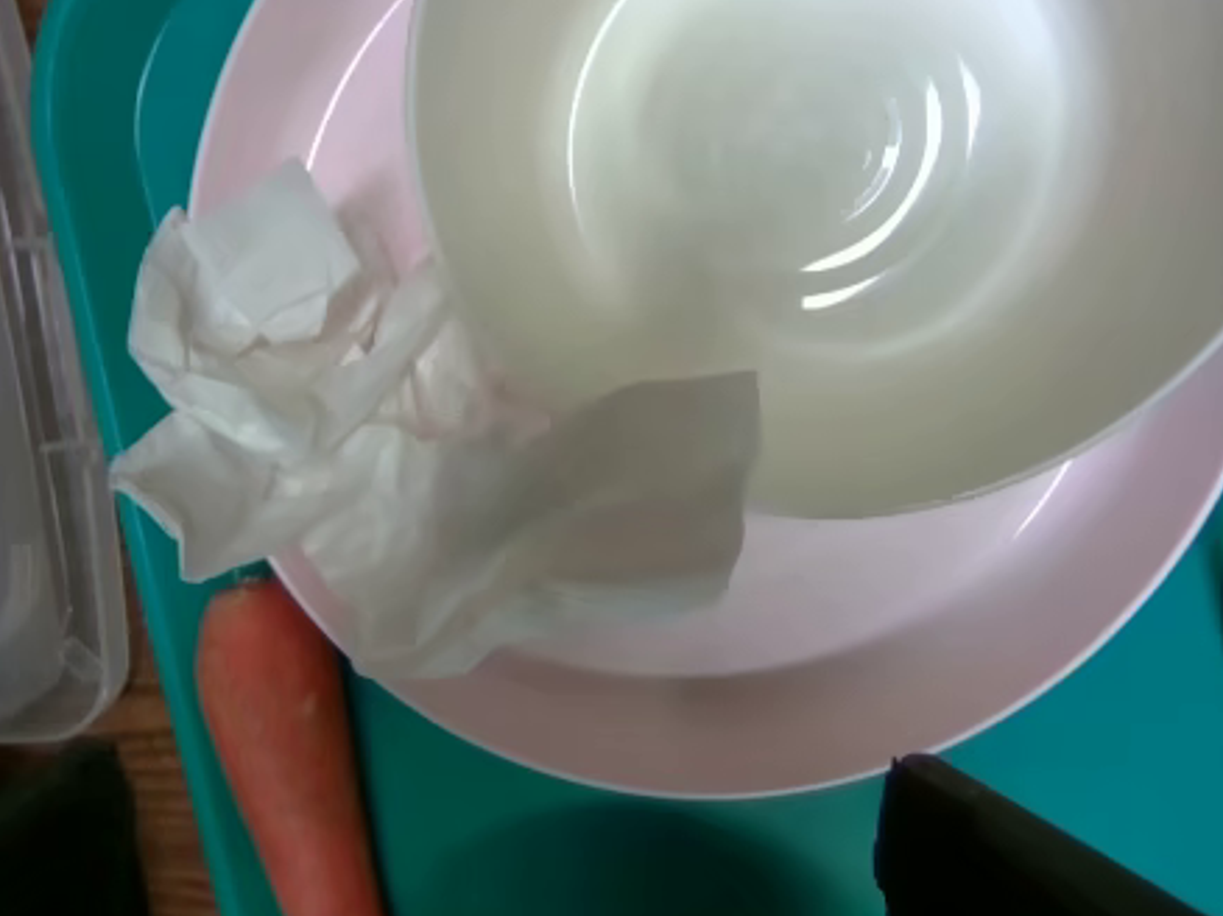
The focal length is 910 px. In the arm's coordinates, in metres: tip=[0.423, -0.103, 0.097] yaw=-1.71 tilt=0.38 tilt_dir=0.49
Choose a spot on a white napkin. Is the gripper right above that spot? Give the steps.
White napkin: pixel (501, 526)
Going straight down, the gripper lands at: (564, 660)
Error right in the image ~ -0.010 m
Error up in the image ~ 0.020 m
Image right, in the arm's axes = (cos(yaw), sin(yaw)) = (cos(-1.71), sin(-1.71)) = (-0.139, -0.990)
Image up, in the arm's axes = (-sin(yaw), cos(yaw)) = (0.990, -0.139)
Move = error right * image right + error up * image up = -0.010 * (-0.139, -0.990) + 0.020 * (0.990, -0.139) = (0.021, 0.007) m
Target = tip + move = (0.423, -0.103) + (0.021, 0.007) = (0.444, -0.096) m
Distance to move = sqrt(0.021**2 + 0.007**2) = 0.022 m
Lined up (within 0.02 m)? 0.022 >= 0.02, so no
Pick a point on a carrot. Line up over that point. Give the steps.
Carrot: pixel (266, 663)
Going straight down, the gripper lands at: (564, 660)
Error right in the image ~ -0.069 m
Error up in the image ~ -0.021 m
Image right, in the arm's axes = (cos(yaw), sin(yaw)) = (cos(-1.71), sin(-1.71)) = (-0.139, -0.990)
Image up, in the arm's axes = (-sin(yaw), cos(yaw)) = (0.990, -0.139)
Move = error right * image right + error up * image up = -0.069 * (-0.139, -0.990) + (-0.021) * (0.990, -0.139) = (-0.011, 0.071) m
Target = tip + move = (0.423, -0.103) + (-0.011, 0.071) = (0.412, -0.032) m
Distance to move = sqrt((-0.011)**2 + 0.071**2) = 0.072 m
Lined up before the move (within 0.02 m)? 0.072 >= 0.02, so no
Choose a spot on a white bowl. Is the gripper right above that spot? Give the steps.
White bowl: pixel (931, 188)
Going straight down, the gripper lands at: (564, 660)
Error right in the image ~ 0.055 m
Error up in the image ~ 0.073 m
Image right, in the arm's axes = (cos(yaw), sin(yaw)) = (cos(-1.71), sin(-1.71)) = (-0.139, -0.990)
Image up, in the arm's axes = (-sin(yaw), cos(yaw)) = (0.990, -0.139)
Move = error right * image right + error up * image up = 0.055 * (-0.139, -0.990) + 0.073 * (0.990, -0.139) = (0.065, -0.065) m
Target = tip + move = (0.423, -0.103) + (0.065, -0.065) = (0.488, -0.168) m
Distance to move = sqrt(0.065**2 + (-0.065)**2) = 0.092 m
Lined up (within 0.02 m)? 0.092 >= 0.02, so no
